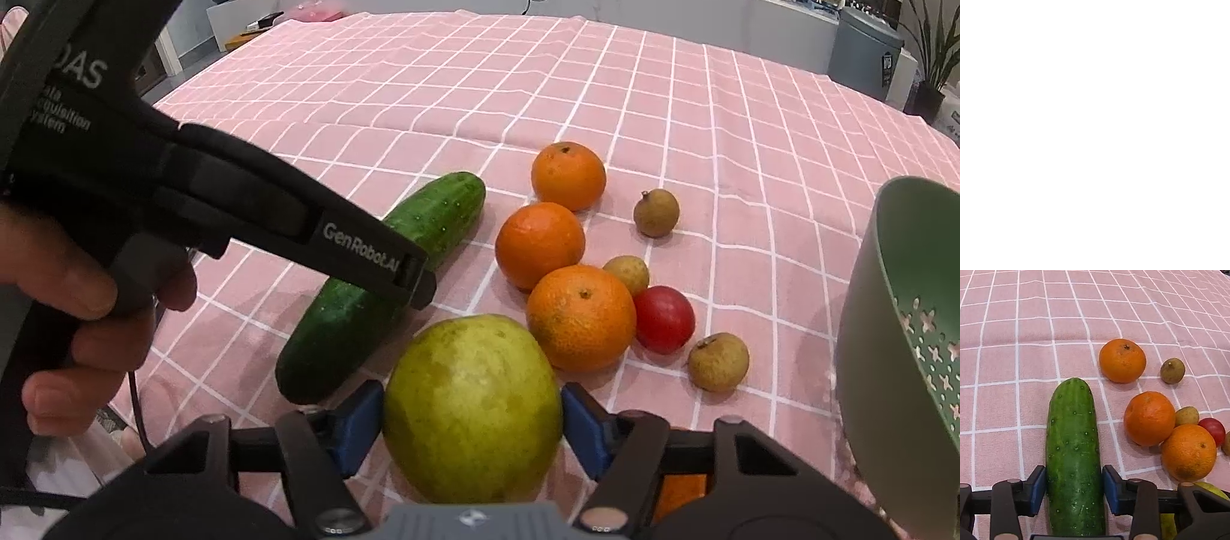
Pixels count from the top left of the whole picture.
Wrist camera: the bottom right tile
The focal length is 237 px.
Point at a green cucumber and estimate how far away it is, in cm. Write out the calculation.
Location: (1074, 453)
Endpoints: (1045, 460), (1100, 455)
Span in pixels = sqrt((1100 - 1045)^2 + (460 - 455)^2) = 55 px
Actual span: about 3.5 cm
Distance = focal length * actual span / span in pixels = 237 * 3.5 / 55 = 15.1 cm
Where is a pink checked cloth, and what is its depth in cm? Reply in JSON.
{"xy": [980, 329], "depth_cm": 24.9}
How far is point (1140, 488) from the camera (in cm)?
9.7
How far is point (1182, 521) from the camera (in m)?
0.080
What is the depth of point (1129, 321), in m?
0.290
